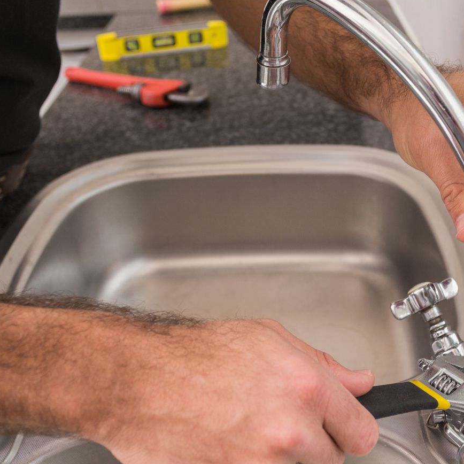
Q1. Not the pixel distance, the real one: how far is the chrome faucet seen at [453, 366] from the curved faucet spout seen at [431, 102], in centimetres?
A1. The distance is about 17.4 cm.

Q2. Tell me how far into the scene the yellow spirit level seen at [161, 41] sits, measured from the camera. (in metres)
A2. It's 0.964 m away.

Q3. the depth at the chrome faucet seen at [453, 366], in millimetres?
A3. 461 mm.

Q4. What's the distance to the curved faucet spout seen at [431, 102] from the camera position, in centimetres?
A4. About 38.2 cm.

